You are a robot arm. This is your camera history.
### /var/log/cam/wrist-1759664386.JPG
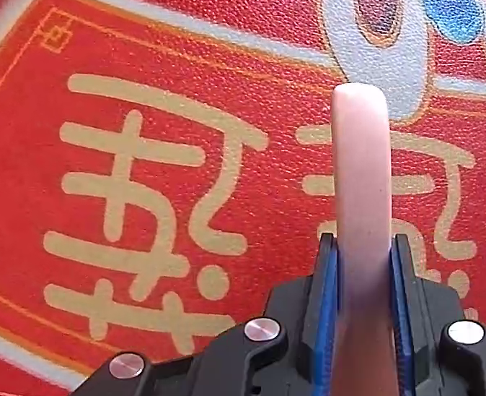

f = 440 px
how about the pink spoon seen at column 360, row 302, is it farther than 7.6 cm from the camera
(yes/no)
Yes
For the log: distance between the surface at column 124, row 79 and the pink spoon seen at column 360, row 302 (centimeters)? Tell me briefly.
About 10.5 cm apart.
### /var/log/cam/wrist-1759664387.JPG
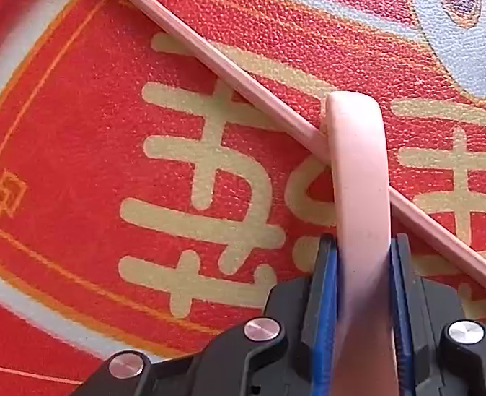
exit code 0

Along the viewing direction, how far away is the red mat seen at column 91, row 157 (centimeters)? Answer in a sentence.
It's about 13.0 cm away.
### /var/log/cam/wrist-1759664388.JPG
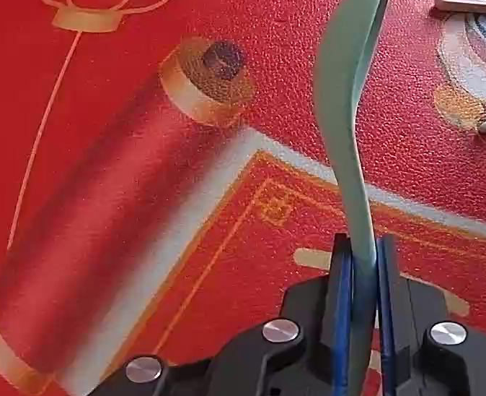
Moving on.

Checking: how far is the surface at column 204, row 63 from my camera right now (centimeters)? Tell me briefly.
19.7 cm.
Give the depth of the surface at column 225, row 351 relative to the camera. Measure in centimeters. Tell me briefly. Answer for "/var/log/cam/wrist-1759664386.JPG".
Somewhere near 8.0 cm.
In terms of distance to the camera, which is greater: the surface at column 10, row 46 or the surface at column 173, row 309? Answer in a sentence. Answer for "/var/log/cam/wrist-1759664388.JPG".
The surface at column 10, row 46 is further.
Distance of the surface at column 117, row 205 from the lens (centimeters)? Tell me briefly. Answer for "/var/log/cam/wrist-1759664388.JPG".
About 17.7 cm from the camera.
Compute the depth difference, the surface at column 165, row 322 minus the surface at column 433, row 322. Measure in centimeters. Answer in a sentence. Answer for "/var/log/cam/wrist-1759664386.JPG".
I'd say 5.5 cm.
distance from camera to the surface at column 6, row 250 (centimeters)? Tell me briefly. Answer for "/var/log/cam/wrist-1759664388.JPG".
Estimated at 17.1 cm.
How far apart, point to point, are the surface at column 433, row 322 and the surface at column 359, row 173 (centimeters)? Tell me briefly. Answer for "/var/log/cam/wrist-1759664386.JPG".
Estimated: 4.8 cm.
